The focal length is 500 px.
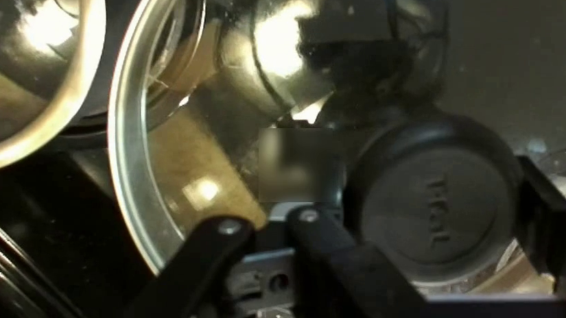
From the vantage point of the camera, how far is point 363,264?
0.316ft

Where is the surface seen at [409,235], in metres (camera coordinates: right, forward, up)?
(0.036, 0.140, -0.022)

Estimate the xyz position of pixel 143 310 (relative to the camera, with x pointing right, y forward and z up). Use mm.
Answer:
(-25, 94, -27)

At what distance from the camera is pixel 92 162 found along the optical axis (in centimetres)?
39.5

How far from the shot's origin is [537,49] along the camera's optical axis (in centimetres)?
20.2

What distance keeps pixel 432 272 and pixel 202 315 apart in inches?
3.01

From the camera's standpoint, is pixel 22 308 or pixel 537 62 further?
pixel 22 308

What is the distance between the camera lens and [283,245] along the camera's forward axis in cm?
12.2

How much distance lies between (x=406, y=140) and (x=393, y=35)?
0.088m

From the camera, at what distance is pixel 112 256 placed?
42.7 centimetres

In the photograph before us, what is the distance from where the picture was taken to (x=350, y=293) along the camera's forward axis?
0.089 metres

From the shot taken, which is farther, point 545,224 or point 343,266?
point 545,224

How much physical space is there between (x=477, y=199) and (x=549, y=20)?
4.16 inches

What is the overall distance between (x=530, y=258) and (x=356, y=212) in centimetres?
5.6

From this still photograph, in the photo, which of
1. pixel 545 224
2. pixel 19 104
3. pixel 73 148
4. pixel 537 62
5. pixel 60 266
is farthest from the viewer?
pixel 60 266

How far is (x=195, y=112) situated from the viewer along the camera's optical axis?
0.713ft

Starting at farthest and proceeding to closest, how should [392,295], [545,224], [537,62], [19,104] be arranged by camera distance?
[19,104] > [537,62] > [545,224] > [392,295]

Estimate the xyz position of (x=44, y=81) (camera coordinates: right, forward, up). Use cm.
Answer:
(-14.0, 31.3, 4.7)

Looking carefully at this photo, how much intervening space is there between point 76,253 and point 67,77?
8.98 inches

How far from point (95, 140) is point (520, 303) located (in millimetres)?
341

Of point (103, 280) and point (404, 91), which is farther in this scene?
point (103, 280)

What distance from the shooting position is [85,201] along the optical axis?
0.410 metres

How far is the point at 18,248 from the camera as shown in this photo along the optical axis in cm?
42.9
